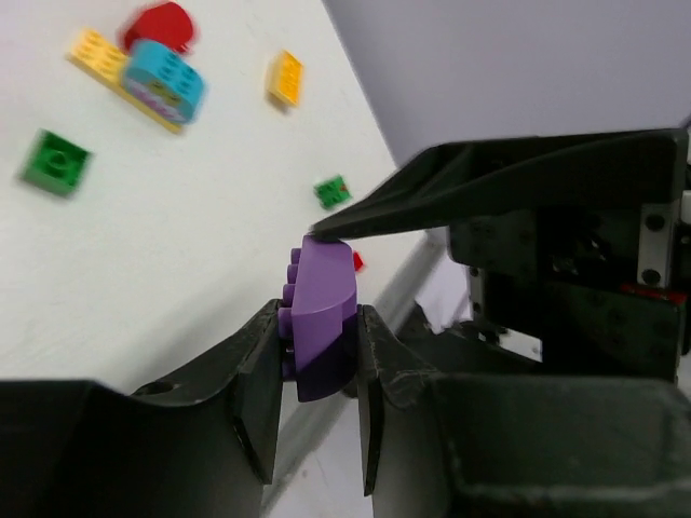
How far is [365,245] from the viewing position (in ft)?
1.93

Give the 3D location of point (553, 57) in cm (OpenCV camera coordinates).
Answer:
(29.4, -28.0, 57.1)

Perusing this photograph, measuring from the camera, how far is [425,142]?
0.71m

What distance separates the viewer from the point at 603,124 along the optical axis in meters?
0.58

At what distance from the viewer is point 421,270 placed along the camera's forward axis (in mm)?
702

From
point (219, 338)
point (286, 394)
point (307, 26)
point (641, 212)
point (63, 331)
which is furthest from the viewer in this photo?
point (307, 26)

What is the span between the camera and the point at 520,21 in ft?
1.86

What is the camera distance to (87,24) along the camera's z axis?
33.9 centimetres

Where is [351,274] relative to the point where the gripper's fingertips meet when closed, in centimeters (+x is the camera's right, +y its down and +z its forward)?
(1.0, -1.3, -0.5)

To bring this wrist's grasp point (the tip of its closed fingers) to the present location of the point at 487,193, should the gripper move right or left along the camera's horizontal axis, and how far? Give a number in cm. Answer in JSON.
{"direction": "right", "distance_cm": 5.8}

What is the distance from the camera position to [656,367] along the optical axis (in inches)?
6.01

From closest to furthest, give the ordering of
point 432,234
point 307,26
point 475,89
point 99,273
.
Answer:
point 99,273 → point 307,26 → point 475,89 → point 432,234

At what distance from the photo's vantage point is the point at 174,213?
370 millimetres

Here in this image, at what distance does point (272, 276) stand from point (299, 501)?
0.741 feet

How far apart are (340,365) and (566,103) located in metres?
0.61

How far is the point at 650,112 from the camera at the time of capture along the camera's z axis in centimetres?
55.2

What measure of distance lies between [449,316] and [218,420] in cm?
71.3

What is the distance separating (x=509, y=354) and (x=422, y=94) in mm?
572

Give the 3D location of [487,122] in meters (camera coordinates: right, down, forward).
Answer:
(0.231, -0.217, 0.650)

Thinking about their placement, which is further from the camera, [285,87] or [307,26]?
[307,26]

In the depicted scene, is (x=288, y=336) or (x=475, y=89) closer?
(x=288, y=336)

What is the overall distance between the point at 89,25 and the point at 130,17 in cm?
4.2

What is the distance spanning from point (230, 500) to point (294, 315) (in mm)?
54

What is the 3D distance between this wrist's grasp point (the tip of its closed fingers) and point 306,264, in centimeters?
1.7

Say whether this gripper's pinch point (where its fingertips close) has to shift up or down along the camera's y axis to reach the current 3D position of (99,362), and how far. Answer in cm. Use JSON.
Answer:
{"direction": "down", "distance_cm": 5.5}

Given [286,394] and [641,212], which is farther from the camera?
[286,394]

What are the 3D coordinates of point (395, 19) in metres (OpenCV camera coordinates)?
(0.088, -0.368, 0.636)
